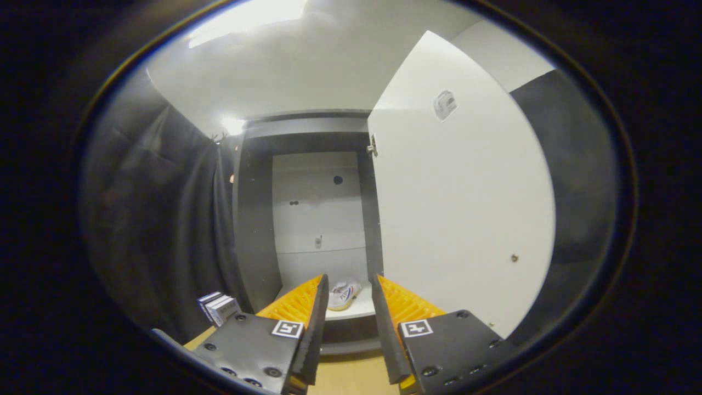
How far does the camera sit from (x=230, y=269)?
0.76m

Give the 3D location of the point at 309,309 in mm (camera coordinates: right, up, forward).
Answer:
(-28, -72, 88)

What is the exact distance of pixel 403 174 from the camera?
0.32m

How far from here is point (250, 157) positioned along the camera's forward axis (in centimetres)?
42.7

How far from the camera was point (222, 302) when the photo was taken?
1.508 feet

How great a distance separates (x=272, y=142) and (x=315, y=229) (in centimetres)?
38.3

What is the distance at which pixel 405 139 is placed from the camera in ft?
0.96

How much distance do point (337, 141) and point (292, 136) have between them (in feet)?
0.51

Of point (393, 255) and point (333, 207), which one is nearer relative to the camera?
point (393, 255)

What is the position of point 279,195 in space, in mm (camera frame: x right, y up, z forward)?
(-294, 42, 648)

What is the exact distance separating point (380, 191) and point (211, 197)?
1017 millimetres

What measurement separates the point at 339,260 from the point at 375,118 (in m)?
0.57

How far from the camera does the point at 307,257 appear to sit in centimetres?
63.9

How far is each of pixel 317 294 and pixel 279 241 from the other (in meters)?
0.58

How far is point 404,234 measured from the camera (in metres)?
0.33

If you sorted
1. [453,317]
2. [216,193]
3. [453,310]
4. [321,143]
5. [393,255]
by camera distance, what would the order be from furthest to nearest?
[216,193], [321,143], [393,255], [453,310], [453,317]

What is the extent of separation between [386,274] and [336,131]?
0.46 m

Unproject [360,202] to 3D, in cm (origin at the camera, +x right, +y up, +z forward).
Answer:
(1.9, 1.1, 70.8)

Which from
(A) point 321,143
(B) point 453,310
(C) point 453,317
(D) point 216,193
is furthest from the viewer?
(D) point 216,193

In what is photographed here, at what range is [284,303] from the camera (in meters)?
0.09

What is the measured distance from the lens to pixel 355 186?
0.71 metres

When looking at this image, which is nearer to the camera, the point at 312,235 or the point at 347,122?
the point at 347,122

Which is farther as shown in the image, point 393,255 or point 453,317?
point 393,255
